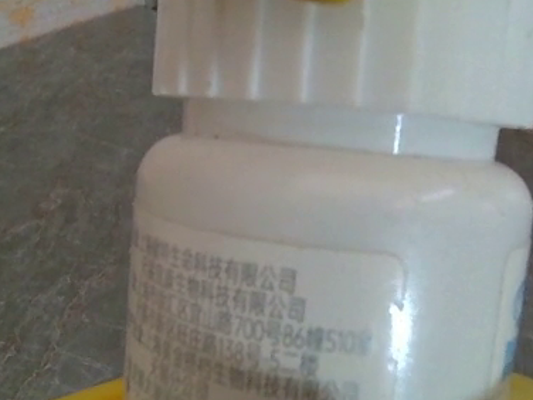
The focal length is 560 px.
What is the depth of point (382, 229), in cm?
5.0
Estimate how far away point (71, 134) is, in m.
0.432
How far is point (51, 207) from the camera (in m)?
0.357
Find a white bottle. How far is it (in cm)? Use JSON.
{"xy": [333, 231], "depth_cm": 5.0}
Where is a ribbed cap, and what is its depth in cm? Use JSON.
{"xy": [447, 41], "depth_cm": 5.2}
